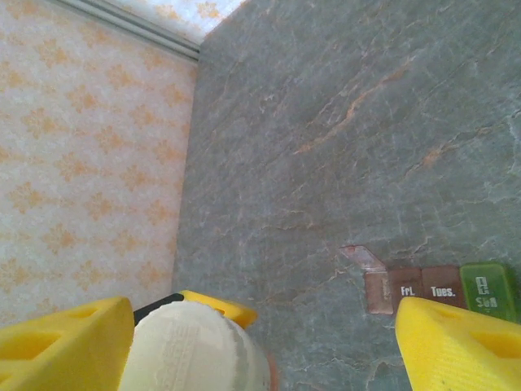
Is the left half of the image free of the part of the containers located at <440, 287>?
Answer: Yes.
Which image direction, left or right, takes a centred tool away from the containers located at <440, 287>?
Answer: Left.
